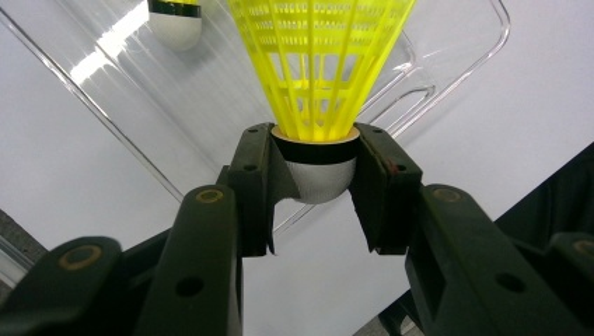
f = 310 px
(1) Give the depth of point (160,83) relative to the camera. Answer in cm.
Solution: About 18.6 centimetres.
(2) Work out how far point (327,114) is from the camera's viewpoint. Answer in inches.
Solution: About 3.0 inches.
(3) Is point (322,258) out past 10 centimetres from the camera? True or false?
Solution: True.
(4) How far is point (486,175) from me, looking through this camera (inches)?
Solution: About 9.0 inches.
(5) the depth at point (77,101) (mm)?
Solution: About 182 millimetres.
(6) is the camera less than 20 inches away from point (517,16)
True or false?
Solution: True.
